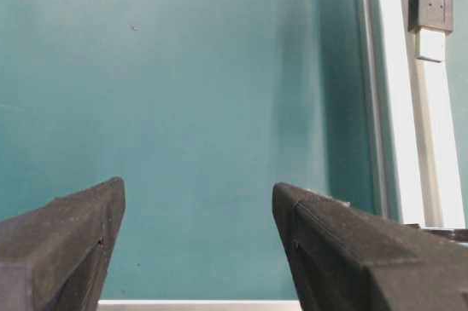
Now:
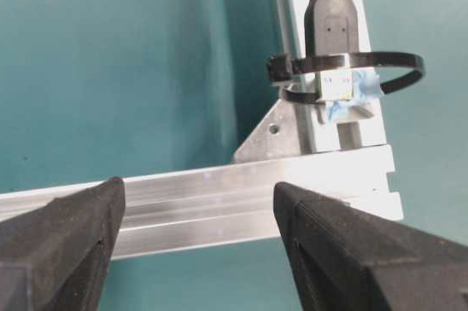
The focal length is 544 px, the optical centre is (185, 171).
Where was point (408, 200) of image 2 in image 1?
out of view
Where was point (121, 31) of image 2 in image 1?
[235, 162]
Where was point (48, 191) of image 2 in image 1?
[167, 303]
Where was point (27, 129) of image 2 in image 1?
[143, 238]
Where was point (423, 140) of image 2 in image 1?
out of view
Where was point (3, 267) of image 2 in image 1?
on the gripper
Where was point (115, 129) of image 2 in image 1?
[221, 250]
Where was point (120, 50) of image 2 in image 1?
[233, 179]
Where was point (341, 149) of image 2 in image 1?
hidden
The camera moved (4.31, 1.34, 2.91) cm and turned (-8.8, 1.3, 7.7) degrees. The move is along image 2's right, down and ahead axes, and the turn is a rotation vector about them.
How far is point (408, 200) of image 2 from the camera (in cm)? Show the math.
In image 1: out of view, so can't triangulate
Estimated depth: about 23.6 cm
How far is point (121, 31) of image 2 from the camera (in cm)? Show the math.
In image 1: (235, 162)
Lens distortion: small
With the camera's turn undone = (235, 162) rotated by (8.8, -1.3, -7.7) degrees = (216, 72)
Parallax in x = 216 - 121 = 95 px
Pixels from centre = 216 - 185 = 31 px
Depth = (focal length * move right - pixels from centre * move ahead) / parallax = (544 * 4.31 - 31 * 2.91) / 95 = (2344.64 - 90.21) / 95 = 2254.43 / 95 = 23.7 cm
